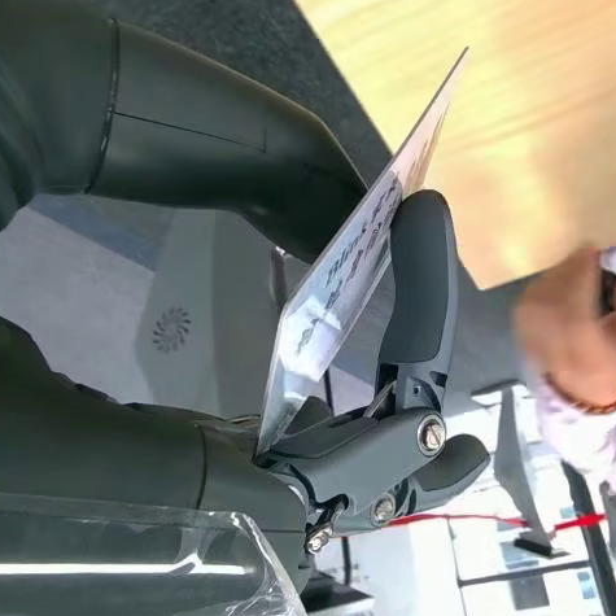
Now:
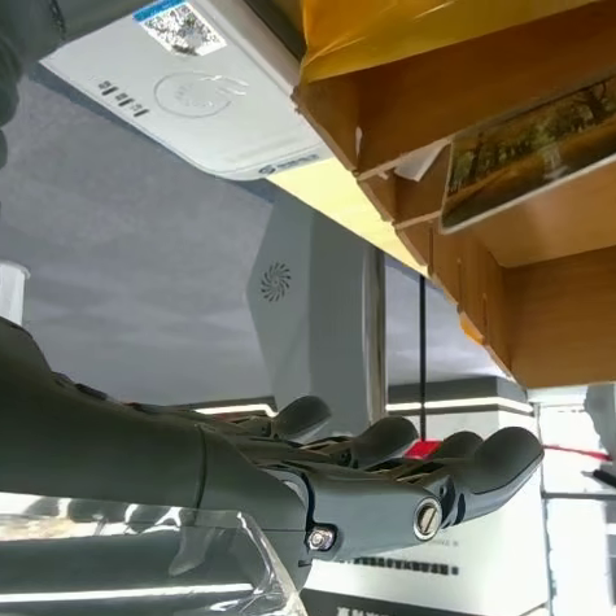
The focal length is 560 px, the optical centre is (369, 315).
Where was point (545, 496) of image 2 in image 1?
[461, 583]
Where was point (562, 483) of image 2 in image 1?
[476, 567]
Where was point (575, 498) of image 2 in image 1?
[490, 582]
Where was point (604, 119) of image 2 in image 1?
out of view
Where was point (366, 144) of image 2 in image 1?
out of view
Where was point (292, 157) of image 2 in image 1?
out of view
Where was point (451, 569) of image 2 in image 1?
out of view
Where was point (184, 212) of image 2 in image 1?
[48, 287]
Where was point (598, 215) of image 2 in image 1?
out of view
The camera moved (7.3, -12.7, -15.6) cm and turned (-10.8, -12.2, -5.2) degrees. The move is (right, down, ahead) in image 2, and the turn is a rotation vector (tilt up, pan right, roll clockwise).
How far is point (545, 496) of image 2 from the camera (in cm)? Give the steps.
Match in image 1: (461, 583)
Lens distortion: small
Without the rotation = (461, 583) rotated by (10.8, 12.2, 5.2) degrees = (558, 485)
Disparity in x = 558 − 545 = 13 px
Pixels from centre = 558 − 369 = 189 px
Depth = (focal length × move right − pixels from centre × move ahead) / disparity = (560 × 7.3 − 189 × (-15.6)) / 13 = (4088 − (-2948.4)) / 13 = 7036.4 / 13 = 541.3 cm
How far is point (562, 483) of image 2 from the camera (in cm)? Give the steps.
Match in image 1: (476, 567)
Lens distortion: small
Without the rotation = (476, 567) rotated by (10.8, 12.2, 5.2) degrees = (576, 473)
Disparity in x = 576 − 562 = 14 px
Pixels from centre = 576 − 369 = 207 px
Depth = (focal length × move right − pixels from centre × move ahead) / disparity = (560 × 7.3 − 207 × (-15.6)) / 14 = (4088 − (-3229.2)) / 14 = 7317.2 / 14 = 522.7 cm
